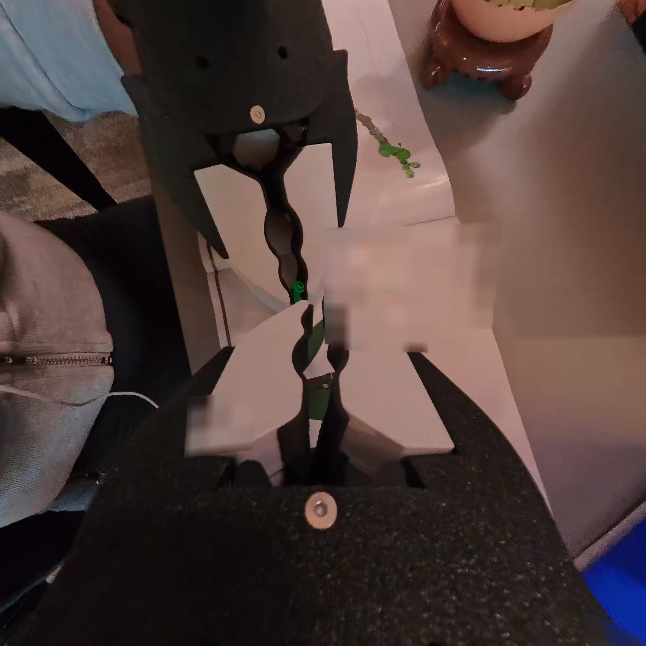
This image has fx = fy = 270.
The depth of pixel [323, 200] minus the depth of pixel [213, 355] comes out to -40 millimeters.
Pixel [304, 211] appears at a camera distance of 139 millimeters.
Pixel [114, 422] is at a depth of 259 millimeters.
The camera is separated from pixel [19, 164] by 1014 millimeters.
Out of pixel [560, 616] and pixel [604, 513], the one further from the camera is pixel [604, 513].
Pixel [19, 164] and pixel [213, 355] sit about 1485 millimeters from each other.
